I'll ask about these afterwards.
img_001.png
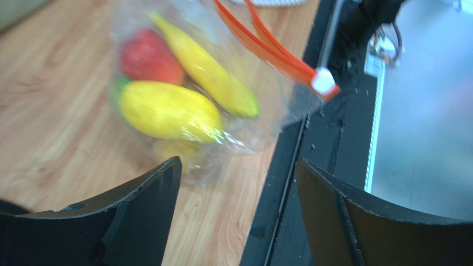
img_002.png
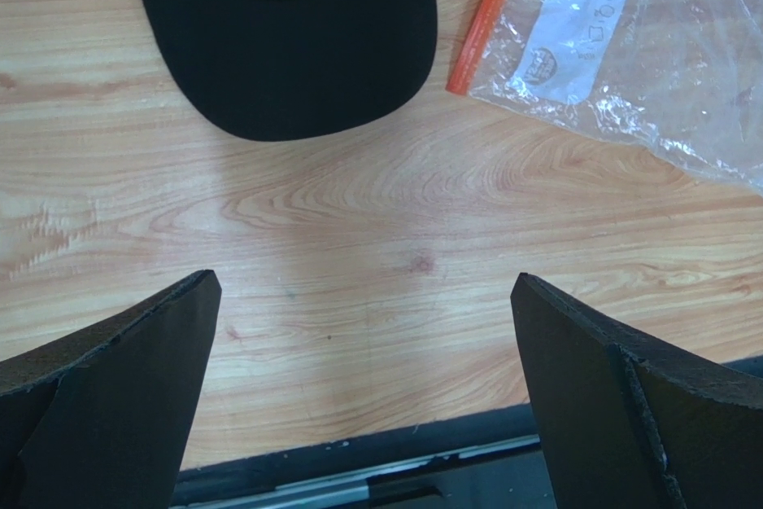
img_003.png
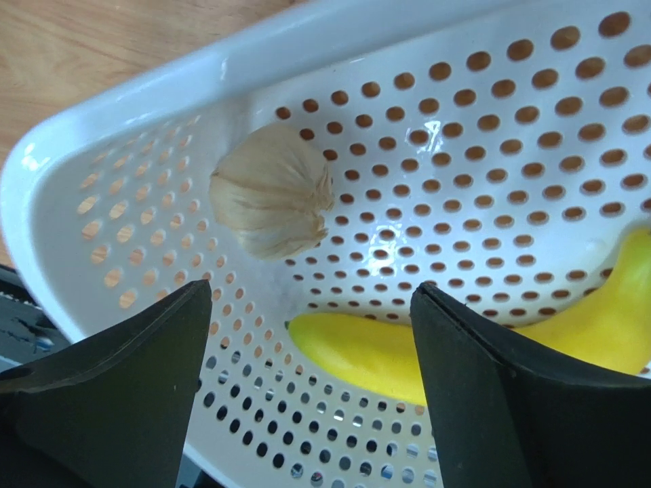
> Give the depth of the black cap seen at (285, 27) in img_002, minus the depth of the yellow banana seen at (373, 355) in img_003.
7.6cm
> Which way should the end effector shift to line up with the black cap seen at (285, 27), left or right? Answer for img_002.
Left
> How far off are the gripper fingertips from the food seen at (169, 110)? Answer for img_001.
13.3cm
